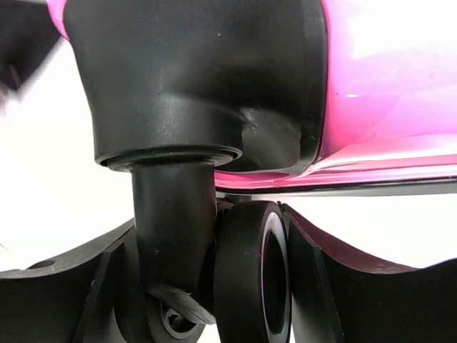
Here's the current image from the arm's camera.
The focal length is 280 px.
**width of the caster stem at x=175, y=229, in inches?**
1.0 inches.

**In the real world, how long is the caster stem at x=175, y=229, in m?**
0.038 meters.

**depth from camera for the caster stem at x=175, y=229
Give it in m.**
0.085 meters.

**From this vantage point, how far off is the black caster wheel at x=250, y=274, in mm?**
82 millimeters.

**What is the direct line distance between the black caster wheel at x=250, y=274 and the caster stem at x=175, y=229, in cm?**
2.6 centimeters.

